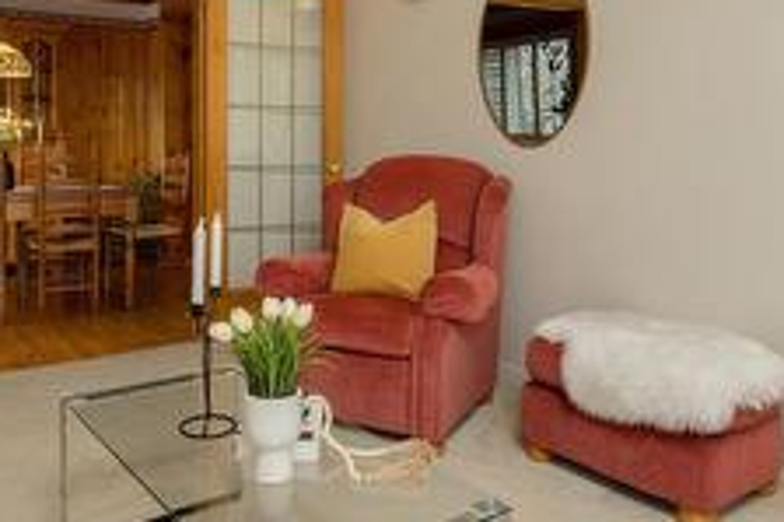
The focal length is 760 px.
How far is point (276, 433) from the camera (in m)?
1.61
